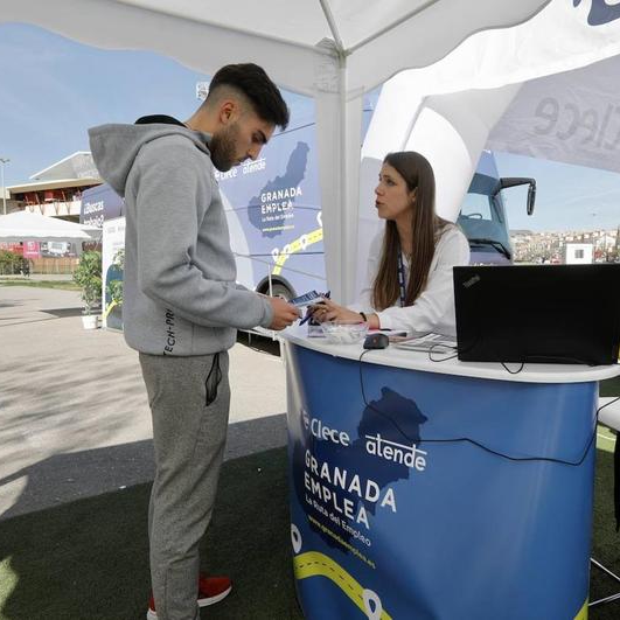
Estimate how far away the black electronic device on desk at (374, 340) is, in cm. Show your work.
Edge pixels: (363, 343), (390, 342)
Real size: about 8.2 cm
Apparent size = sqrt((390 - 363)^2 + (343 - 342)^2) = 27 px
Focal length: about 500 px
Distance from the camera = focal length * real size / apparent size = 500 * 8.2 / 27 = 151.9 cm
